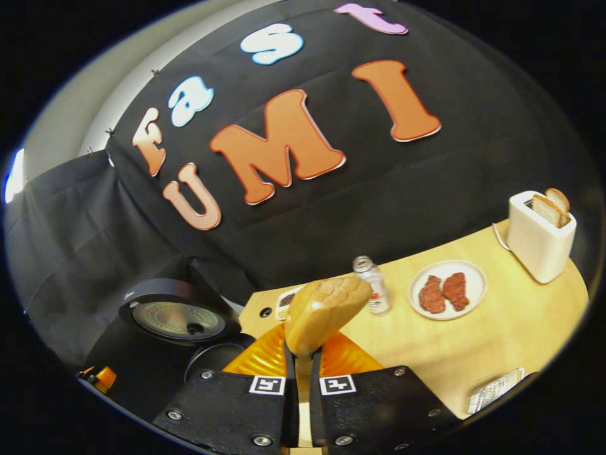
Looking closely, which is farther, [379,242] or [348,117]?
[379,242]

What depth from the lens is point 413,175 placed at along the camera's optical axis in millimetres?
549

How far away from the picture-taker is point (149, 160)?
78.0 centimetres

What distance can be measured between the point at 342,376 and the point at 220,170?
791 millimetres

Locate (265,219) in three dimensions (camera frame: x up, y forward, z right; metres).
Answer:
(0.035, 0.775, -0.145)

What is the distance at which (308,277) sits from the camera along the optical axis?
0.880 meters

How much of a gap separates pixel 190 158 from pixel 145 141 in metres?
0.392

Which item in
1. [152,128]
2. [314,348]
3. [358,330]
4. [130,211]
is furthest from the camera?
[130,211]

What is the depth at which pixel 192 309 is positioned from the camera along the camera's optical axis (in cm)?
30.6

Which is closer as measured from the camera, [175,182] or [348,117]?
[348,117]

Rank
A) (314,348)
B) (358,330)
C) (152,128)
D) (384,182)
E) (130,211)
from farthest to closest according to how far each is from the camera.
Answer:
1. (130,211)
2. (152,128)
3. (384,182)
4. (358,330)
5. (314,348)

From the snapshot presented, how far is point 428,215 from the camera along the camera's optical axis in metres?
0.596

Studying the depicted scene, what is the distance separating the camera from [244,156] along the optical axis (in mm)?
647

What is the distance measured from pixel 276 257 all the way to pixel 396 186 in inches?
22.86

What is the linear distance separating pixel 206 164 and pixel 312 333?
81.1 cm

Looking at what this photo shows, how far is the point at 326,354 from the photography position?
0.292 feet

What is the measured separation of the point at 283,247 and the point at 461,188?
0.726 meters

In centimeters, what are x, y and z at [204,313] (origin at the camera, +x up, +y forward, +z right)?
(-18.2, 31.9, -18.4)

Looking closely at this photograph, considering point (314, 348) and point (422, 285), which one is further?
point (422, 285)

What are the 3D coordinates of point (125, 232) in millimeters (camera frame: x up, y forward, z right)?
(-27, 828, -1005)

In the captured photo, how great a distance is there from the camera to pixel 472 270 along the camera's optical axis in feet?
1.297

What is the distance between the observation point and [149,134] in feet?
2.288

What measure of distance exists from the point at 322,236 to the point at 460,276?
0.499 m
